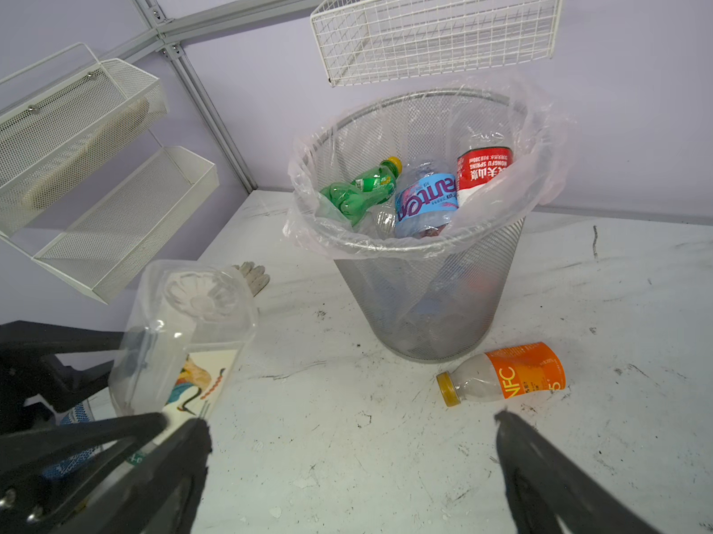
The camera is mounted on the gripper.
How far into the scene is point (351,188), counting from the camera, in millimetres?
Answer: 369 mm
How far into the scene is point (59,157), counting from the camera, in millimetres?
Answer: 424 mm
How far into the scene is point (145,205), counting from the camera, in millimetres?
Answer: 646 mm
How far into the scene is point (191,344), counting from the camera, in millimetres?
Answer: 152 mm
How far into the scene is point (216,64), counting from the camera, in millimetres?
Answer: 662 mm
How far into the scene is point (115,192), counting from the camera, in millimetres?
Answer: 599 mm
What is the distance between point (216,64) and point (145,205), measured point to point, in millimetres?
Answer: 337 mm
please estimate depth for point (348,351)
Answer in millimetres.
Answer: 512 mm
